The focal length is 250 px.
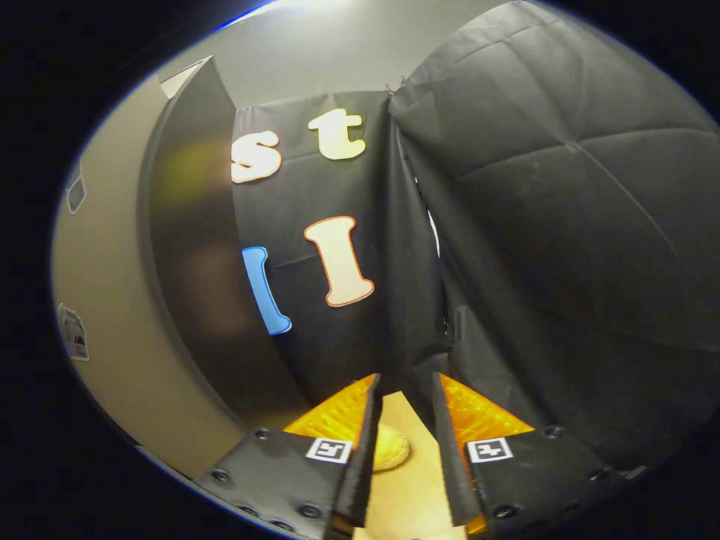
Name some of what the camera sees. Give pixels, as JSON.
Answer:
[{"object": "wooden floor", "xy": [406, 487]}]

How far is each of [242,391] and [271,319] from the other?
412mm

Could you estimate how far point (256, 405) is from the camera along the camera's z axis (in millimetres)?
315

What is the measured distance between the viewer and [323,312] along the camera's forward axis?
78.0cm

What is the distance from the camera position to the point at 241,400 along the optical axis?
28.1 cm

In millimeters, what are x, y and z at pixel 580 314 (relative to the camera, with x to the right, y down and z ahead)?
(408, 96, 305)

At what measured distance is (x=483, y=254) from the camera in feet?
1.865

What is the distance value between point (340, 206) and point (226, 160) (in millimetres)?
434

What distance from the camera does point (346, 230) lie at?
2.606ft

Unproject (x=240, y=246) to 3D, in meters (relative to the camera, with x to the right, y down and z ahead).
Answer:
(-0.282, -0.062, 0.511)

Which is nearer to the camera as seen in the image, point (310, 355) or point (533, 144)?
point (533, 144)

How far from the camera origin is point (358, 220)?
2.648 feet

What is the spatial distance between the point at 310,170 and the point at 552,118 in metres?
0.733

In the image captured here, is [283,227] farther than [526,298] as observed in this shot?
Yes

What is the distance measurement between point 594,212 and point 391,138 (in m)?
0.818

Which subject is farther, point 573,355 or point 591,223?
point 573,355

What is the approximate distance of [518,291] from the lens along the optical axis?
476 millimetres

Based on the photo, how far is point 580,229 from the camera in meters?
0.271
